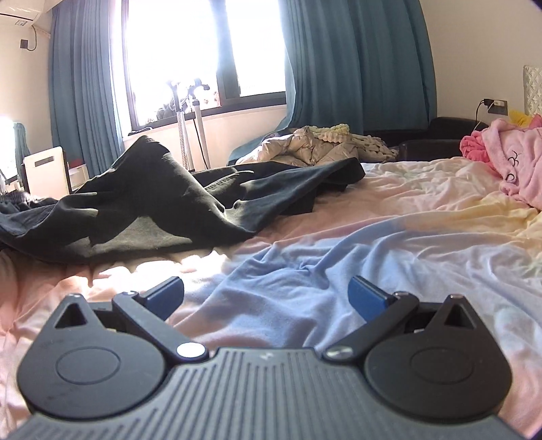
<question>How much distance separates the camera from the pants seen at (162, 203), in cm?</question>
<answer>about 37.9 centimetres</answer>
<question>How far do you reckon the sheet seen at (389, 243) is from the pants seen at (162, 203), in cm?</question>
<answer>about 33.4 centimetres</answer>
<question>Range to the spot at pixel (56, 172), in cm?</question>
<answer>about 107.4 centimetres</answer>
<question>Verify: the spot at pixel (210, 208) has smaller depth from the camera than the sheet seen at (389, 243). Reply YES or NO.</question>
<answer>NO</answer>
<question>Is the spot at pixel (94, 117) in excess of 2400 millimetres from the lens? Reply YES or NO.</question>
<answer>NO</answer>
